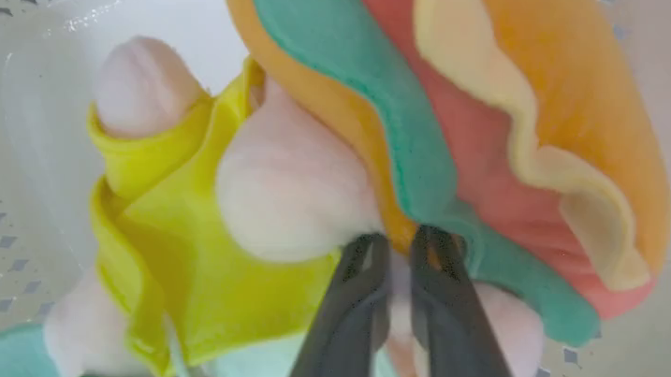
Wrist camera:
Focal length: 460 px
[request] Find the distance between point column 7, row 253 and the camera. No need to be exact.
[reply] about 23 cm
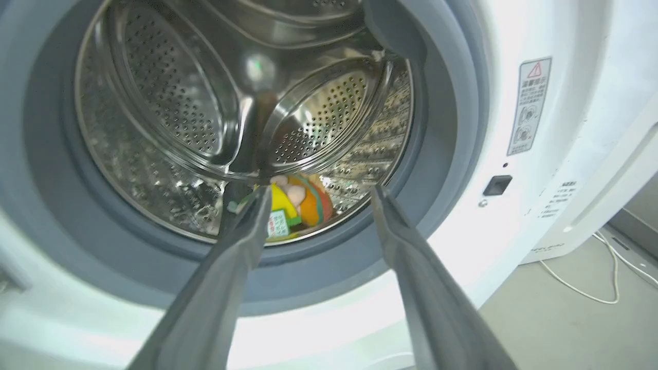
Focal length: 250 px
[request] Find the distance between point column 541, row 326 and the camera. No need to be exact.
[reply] about 63 cm
